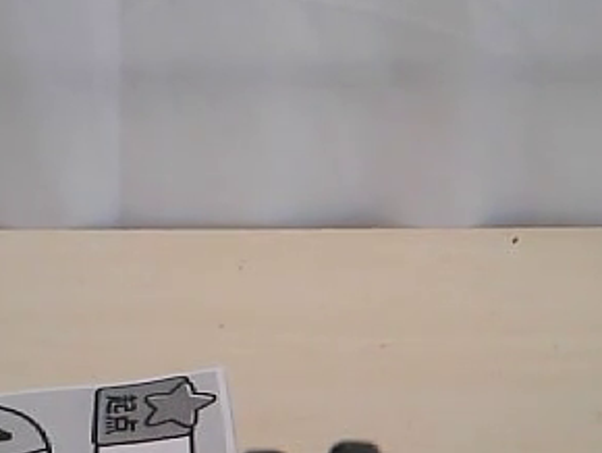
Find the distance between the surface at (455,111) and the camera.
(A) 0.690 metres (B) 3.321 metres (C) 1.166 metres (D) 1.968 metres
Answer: A
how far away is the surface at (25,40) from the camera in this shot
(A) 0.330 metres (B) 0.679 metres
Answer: B
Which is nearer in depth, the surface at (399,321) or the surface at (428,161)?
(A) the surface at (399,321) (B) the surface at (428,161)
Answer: A
